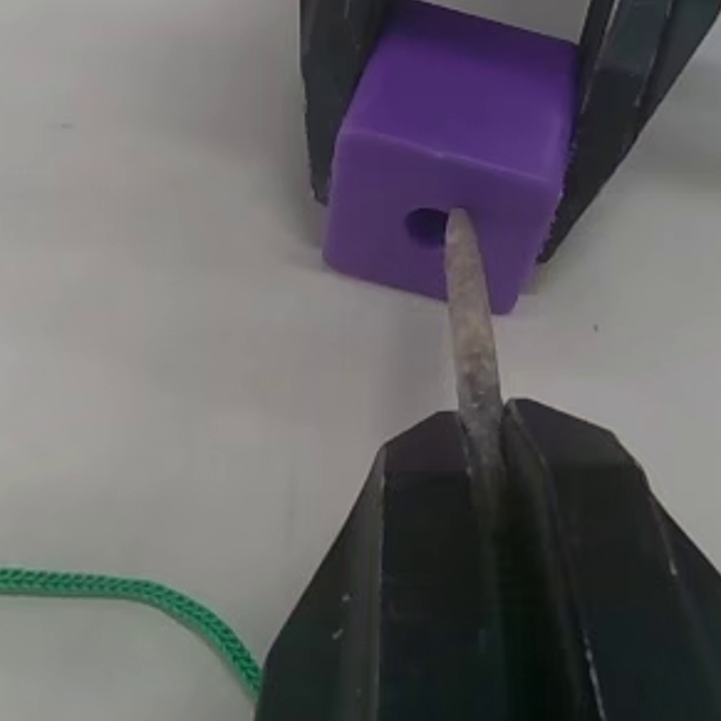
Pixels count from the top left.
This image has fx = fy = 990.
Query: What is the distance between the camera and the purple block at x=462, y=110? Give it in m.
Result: About 0.135 m from the camera.
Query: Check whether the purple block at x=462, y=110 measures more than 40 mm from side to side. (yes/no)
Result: no
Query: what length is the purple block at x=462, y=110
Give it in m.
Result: Approximately 0.042 m.
